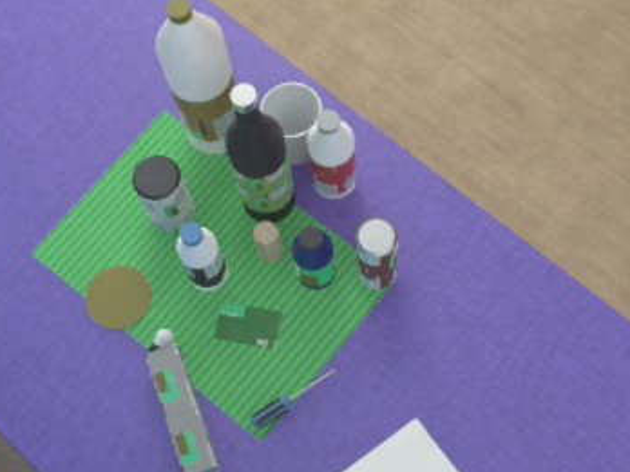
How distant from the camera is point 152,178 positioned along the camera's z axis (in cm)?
144.7

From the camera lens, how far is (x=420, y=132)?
7.693 ft

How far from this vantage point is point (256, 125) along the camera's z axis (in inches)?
52.18

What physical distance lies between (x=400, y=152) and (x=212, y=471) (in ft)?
1.73

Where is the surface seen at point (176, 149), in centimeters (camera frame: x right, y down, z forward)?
(-20.4, -12.8, 159.9)

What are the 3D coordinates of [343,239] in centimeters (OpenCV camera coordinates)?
(3.9, 0.5, 152.9)

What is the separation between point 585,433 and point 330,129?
510 millimetres

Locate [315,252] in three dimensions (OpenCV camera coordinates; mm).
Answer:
(1, 21, 1406)

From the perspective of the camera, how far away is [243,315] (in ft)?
4.90

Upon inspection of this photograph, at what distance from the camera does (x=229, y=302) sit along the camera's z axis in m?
1.50

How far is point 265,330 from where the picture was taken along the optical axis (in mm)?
1485

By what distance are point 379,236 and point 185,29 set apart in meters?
0.35

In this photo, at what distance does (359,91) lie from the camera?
2392 mm

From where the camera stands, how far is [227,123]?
1.52 metres

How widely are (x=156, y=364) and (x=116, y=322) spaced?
0.336ft

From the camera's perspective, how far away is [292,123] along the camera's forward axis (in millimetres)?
1584
